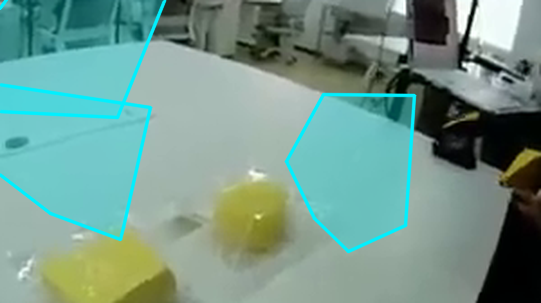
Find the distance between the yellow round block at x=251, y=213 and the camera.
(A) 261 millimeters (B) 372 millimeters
B

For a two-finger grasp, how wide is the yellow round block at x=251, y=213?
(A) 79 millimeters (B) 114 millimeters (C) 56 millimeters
A

